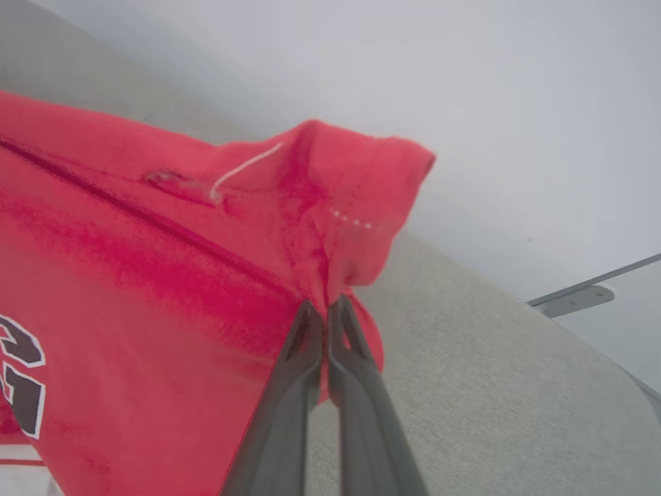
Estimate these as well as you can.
1. Which one is deeper in the image, the surface at <591, 222> or the surface at <609, 477>?
surface at <591, 222>
2. Does the surface at <643, 317> appear closer to the camera than the surface at <516, 220> in this picture? Answer yes or no.
no
3. How far is the surface at <432, 341> from where the picture was taken in inches? Just the number.
14
4. Which is farther from the spot the photo was taken from, the surface at <388, 104> or the surface at <494, 209>?
surface at <494, 209>
5. How far are the surface at <516, 220> and the surface at <591, 222> from each other in inches? Just the number.
3
